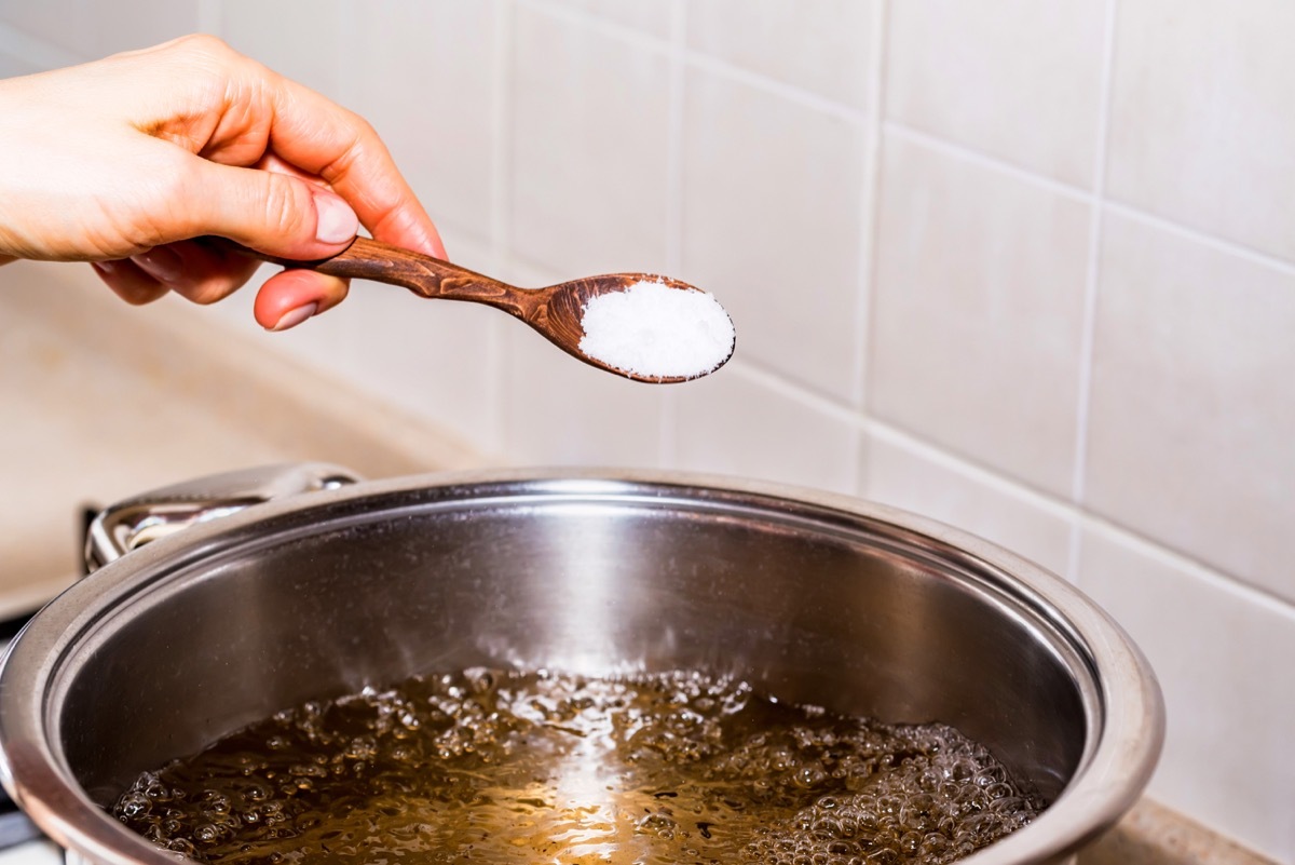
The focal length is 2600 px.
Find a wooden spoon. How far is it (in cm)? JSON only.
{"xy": [491, 292], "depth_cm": 64.5}
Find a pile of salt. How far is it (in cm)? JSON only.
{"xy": [658, 332], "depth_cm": 63.7}
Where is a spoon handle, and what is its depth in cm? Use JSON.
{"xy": [421, 276], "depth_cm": 64.8}
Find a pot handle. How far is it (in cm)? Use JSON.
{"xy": [200, 504], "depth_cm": 68.8}
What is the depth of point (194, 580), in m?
0.645
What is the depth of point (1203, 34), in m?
0.694
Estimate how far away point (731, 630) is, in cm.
68.8
